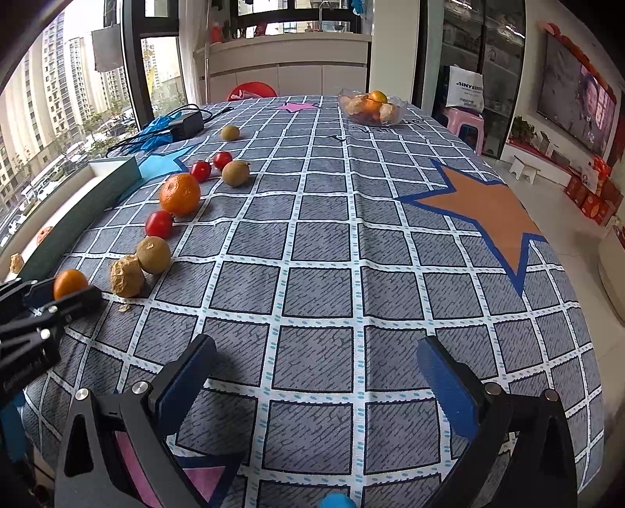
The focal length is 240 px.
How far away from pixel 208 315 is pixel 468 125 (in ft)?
5.975

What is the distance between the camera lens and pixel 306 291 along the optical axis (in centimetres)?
13.3

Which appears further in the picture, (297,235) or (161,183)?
(161,183)

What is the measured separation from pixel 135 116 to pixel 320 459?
5.265ft

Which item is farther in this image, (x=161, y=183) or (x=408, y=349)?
(x=161, y=183)

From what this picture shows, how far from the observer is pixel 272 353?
11.0 cm

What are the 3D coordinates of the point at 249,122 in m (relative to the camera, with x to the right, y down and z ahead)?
(-0.118, -0.258, 0.364)

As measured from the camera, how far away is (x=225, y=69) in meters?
1.082

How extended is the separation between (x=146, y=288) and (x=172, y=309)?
32 millimetres

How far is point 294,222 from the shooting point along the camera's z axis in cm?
17.0

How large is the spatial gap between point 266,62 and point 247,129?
1.308 metres

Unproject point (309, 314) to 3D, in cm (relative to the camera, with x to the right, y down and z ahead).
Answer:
(-0.3, 2.4, 12.4)

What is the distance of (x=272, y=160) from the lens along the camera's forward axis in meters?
0.246

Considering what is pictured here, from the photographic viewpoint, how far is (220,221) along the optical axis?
17.3 centimetres

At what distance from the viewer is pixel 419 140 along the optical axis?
0.296m

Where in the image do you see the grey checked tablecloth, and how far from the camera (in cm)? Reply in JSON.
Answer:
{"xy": [313, 235], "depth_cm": 16.2}

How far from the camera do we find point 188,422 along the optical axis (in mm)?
84

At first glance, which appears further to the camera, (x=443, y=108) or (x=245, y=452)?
(x=443, y=108)
